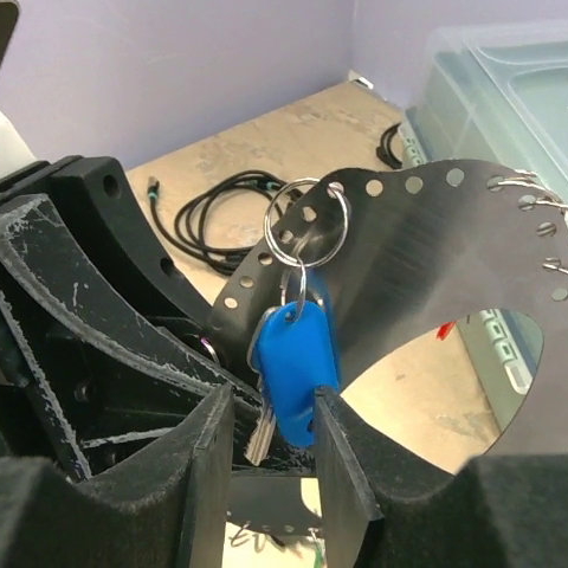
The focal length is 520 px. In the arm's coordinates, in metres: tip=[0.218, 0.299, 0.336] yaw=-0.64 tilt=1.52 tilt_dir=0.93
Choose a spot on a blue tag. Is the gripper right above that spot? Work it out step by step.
Blue tag: pixel (294, 360)
Going straight down, the gripper lands at: (273, 381)
Gap right in the picture ≈ 0.006 m
Gap up in the picture ≈ -0.001 m
Picture right, in the arm's axes = (cos(yaw), sin(yaw)) = (cos(-0.64), sin(-0.64)) = (0.802, -0.597)
Picture up, in the arm's axes = (-sin(yaw), cos(yaw)) = (0.597, 0.802)
Move = gap right × picture right + gap up × picture up = 0.006 × (0.802, -0.597) + (-0.001) × (0.597, 0.802) = (0.004, -0.004) m
New position = tip + move = (0.218, 0.299) + (0.004, -0.004) = (0.222, 0.295) m
Length of the move = √(0.004² + (-0.004)²) = 0.006 m
Lined up (within 0.02 m)? 0.006 < 0.02, so yes
